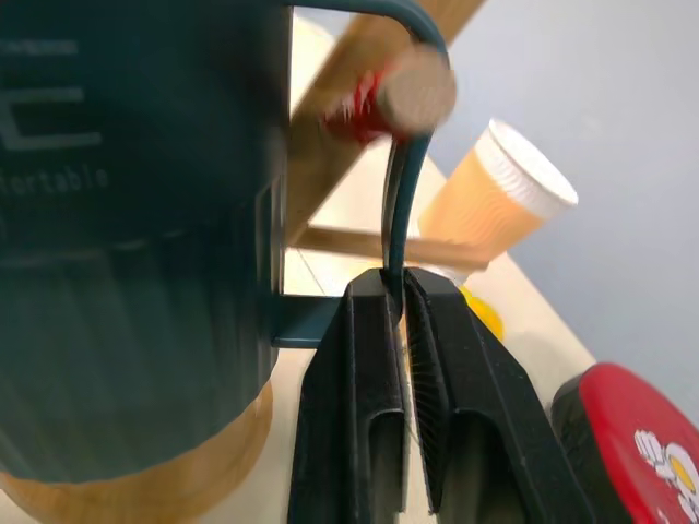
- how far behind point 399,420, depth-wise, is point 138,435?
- 0.028 m more distance.
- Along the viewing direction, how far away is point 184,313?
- The camera is 0.074 m from point 184,313.
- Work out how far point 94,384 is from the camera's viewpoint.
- Around 0.077 m.
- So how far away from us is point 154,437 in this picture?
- 0.090 m or so.
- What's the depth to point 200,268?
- It's roughly 0.072 m from the lens.
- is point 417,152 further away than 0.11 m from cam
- no
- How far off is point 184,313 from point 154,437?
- About 0.034 m.
